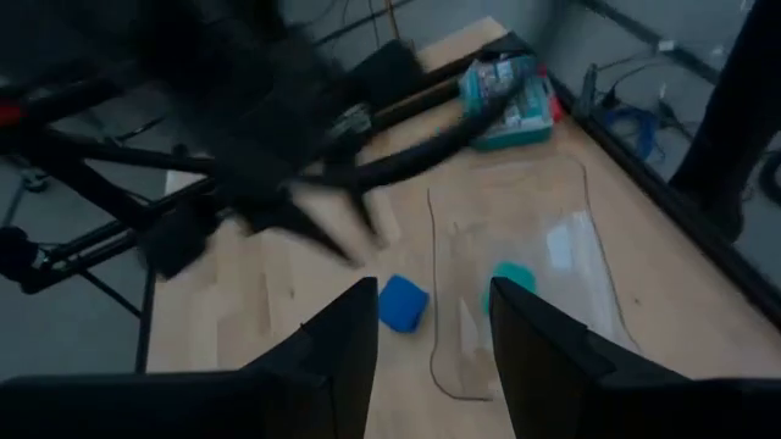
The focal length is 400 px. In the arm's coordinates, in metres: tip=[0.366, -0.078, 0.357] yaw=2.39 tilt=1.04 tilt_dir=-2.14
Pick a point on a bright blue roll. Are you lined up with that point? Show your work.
Bright blue roll: pixel (403, 298)
Spot straight below the gripper: below the image
Error right in the image ≈ -0.093 m
Error up in the image ≈ 0.160 m
Image right, in the arm's axes = (cos(yaw), sin(yaw)) = (cos(2.39), sin(2.39)) = (-0.731, 0.683)
Image up, in the arm's axes = (-sin(yaw), cos(yaw)) = (-0.683, -0.731)
Move = error right × image right + error up × image up = -0.093 × (-0.731, 0.683) + 0.160 × (-0.683, -0.731) = (-0.041, -0.180) m
Goal = tip + move = (0.366, -0.078) + (-0.041, -0.180) = (0.325, -0.258) m
Length of the move = √((-0.041)² + (-0.180)²) = 0.185 m
Lined up (within 0.02 m)? 0.185 ≥ 0.02, so no
